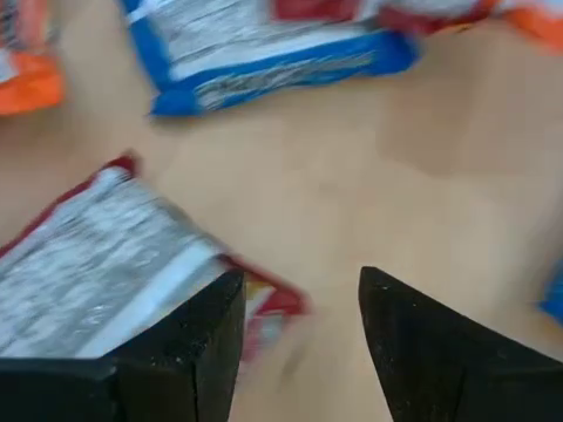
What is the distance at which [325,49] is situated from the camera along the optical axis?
20.3cm

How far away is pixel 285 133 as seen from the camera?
217 mm

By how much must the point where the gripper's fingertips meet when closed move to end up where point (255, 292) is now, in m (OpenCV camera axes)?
(-0.018, 0.017, 0.062)

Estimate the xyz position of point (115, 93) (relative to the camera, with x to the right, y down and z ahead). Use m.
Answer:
(-0.093, -0.066, 0.209)

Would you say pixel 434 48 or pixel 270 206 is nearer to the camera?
pixel 270 206

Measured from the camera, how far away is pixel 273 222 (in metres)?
0.199

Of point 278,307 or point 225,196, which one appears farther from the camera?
point 225,196

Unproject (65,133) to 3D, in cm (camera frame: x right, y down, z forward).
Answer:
(-11.5, -4.2, 19.7)

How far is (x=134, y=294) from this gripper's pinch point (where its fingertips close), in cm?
7.7

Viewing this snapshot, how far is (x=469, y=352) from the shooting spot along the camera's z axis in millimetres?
61

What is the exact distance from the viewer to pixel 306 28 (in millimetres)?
200

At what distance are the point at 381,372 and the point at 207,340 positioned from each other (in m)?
0.047

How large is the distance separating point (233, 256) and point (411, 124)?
0.133m

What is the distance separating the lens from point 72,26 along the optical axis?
0.218m

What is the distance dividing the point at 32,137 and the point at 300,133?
5.67 inches

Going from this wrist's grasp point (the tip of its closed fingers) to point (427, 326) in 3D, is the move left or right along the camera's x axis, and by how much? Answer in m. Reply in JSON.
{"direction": "right", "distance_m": 0.021}

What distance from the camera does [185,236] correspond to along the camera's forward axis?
0.164 m

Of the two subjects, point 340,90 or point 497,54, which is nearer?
point 340,90

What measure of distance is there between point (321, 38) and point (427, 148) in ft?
0.292

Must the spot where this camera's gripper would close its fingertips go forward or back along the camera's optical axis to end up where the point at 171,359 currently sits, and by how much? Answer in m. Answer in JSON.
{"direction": "back", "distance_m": 0.053}

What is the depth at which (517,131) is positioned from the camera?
0.243 m

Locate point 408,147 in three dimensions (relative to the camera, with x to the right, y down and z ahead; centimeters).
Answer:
(7.5, -3.8, 22.7)

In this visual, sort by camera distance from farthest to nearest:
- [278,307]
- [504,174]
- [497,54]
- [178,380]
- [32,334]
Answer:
[497,54] > [504,174] > [278,307] > [32,334] > [178,380]

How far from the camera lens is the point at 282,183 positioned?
20.7 centimetres

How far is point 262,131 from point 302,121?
0.025 meters

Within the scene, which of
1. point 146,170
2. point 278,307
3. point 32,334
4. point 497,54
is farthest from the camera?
point 497,54

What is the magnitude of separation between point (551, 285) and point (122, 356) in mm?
219
